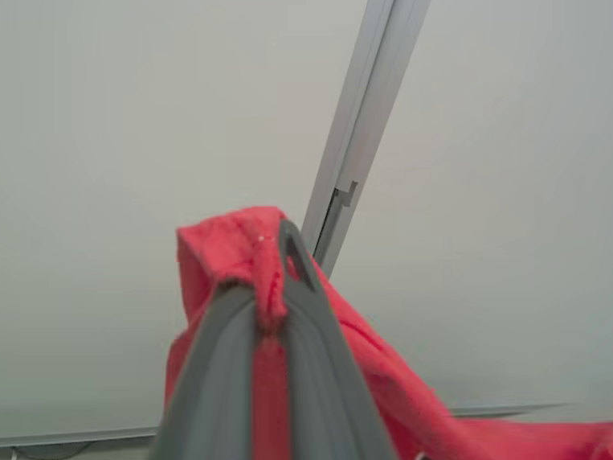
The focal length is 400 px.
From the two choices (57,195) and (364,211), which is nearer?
(57,195)

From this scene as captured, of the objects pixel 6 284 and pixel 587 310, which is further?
pixel 587 310

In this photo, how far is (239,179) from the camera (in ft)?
1.486

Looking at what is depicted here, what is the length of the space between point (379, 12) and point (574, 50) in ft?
0.892

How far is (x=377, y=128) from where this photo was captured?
472mm

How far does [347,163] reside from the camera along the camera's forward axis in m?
0.485

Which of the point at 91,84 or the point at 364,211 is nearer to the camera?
the point at 91,84

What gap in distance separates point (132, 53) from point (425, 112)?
0.334m

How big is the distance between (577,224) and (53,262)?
75.5 centimetres

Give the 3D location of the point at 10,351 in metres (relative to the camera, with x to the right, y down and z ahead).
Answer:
(-0.375, 0.155, 0.478)

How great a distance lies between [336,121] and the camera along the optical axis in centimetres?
45.2

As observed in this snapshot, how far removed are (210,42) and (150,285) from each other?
29.8 cm

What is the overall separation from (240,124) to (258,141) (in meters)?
0.028

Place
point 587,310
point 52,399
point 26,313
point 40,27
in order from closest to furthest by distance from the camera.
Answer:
1. point 40,27
2. point 26,313
3. point 52,399
4. point 587,310

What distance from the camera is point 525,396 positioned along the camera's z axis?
863 millimetres

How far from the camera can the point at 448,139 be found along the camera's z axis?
20.00 inches

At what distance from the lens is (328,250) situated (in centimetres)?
54.9

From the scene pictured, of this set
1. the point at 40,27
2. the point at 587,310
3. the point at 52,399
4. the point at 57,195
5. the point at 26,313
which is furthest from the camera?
the point at 587,310

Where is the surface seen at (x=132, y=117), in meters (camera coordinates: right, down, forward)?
(-0.178, -0.117, 0.386)

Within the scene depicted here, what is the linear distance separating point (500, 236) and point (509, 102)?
206mm

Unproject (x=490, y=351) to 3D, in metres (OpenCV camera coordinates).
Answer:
(0.335, 0.220, 0.761)

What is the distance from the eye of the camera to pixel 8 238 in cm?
41.0

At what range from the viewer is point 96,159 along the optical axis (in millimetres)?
396
